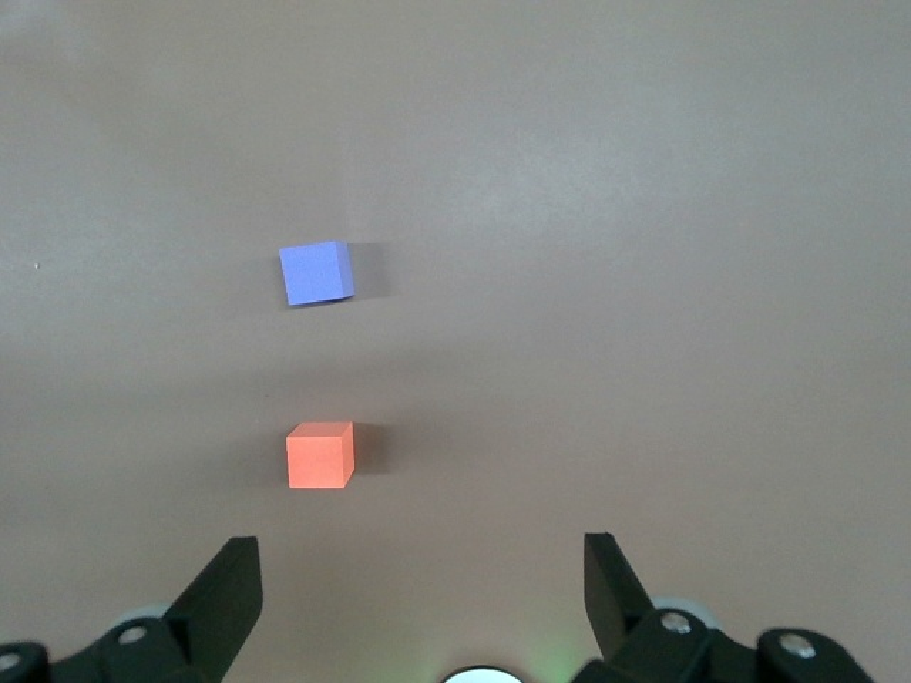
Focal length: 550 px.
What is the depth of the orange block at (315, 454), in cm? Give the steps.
Physical span: about 7.3 cm
Endpoints: (288, 454), (353, 454)
Span in pixels = 353 - 288 = 65 px
Distance from the camera = focal length * physical span / span in pixels = 550 * 7.3 / 65 = 61.8 cm
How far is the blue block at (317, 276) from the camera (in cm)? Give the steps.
Physical span: about 5.8 cm
Endpoints: (313, 246), (321, 300)
Span in pixels = sqrt((321 - 313)^2 + (300 - 246)^2) = 55 px
Distance from the camera = focal length * physical span / span in pixels = 550 * 5.8 / 55 = 58.0 cm
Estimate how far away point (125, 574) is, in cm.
71.0
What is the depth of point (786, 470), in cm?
66.6
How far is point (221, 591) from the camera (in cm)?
12.6
